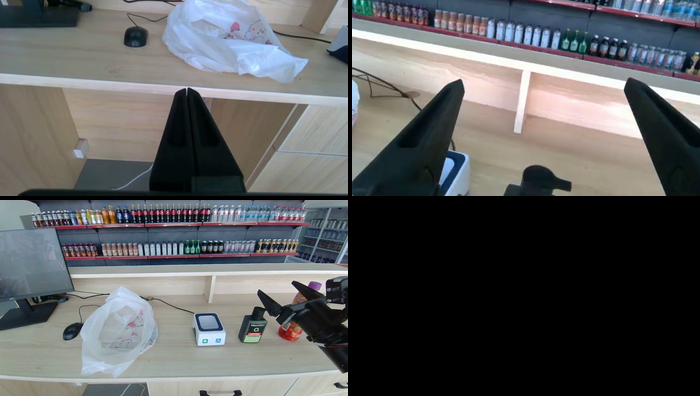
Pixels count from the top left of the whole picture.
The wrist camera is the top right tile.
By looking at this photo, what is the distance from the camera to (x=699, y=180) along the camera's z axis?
0.223ft

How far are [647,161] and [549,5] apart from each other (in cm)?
168.4

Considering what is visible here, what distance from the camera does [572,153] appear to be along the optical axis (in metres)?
0.43

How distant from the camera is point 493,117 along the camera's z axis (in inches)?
20.51

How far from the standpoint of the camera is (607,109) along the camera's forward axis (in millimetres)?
487

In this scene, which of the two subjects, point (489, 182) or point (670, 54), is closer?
point (489, 182)

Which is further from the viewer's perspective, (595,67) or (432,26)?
(432,26)

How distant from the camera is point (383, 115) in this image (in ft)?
1.55

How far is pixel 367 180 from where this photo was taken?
0.209 feet

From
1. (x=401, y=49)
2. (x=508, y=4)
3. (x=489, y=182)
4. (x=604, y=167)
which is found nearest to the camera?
(x=489, y=182)

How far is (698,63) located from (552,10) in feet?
4.10

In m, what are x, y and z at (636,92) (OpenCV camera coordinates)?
(0.060, -0.003, 0.111)

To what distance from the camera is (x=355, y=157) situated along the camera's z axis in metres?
0.35

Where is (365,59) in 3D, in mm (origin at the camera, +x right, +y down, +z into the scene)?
(-468, -113, 611)

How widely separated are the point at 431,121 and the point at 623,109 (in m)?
0.48

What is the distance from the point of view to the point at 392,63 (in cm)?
59.5

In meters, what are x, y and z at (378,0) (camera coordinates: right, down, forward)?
(-1.263, -0.832, 1.780)

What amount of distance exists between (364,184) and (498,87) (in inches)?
18.98

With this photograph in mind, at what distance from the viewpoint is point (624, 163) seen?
0.42m

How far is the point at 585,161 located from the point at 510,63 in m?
0.24

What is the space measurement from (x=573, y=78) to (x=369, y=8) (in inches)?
84.12

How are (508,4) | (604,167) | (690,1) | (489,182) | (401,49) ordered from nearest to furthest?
(489,182), (604,167), (401,49), (690,1), (508,4)

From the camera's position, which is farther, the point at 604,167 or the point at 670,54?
the point at 670,54
